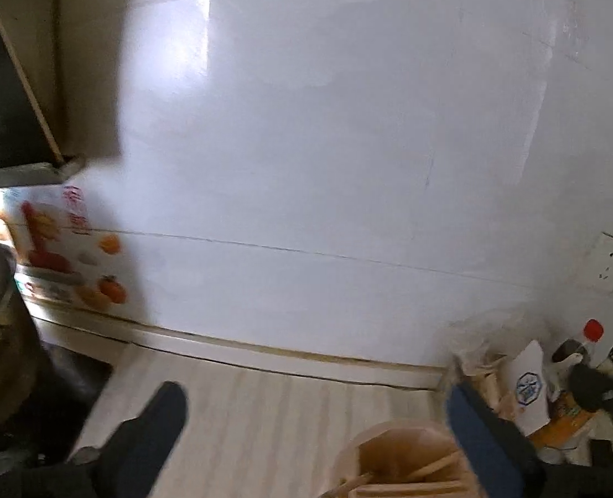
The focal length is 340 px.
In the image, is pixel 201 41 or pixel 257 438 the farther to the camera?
pixel 257 438

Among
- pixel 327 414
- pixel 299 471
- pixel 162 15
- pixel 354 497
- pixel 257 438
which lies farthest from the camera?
pixel 327 414

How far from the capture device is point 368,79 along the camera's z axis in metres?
0.29

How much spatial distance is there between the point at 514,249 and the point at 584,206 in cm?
11.2

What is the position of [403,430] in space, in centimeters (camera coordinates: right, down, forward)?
(8.2, 15.1, 24.7)

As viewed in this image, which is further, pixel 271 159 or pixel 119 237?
pixel 119 237

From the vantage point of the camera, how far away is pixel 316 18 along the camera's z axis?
0.861 ft

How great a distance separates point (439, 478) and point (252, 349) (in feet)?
1.13

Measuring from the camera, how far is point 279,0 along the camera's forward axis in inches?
10.00

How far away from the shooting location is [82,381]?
0.45 metres

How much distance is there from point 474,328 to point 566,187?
22.8cm

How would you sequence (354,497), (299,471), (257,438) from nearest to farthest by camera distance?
(354,497) < (299,471) < (257,438)

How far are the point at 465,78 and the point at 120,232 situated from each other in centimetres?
45.6

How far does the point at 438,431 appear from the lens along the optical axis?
0.805ft

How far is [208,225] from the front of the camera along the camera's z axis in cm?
40.1

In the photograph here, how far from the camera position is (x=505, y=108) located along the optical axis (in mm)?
280

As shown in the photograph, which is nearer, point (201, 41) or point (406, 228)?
point (201, 41)

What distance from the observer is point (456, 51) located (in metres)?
0.26

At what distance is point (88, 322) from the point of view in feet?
1.73

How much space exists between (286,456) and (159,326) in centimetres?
29.1

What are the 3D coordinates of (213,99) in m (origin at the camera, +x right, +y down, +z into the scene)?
(-0.095, -0.156, 0.316)

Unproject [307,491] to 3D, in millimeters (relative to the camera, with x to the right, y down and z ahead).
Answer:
(0, 305, 351)

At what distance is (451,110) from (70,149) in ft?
1.49
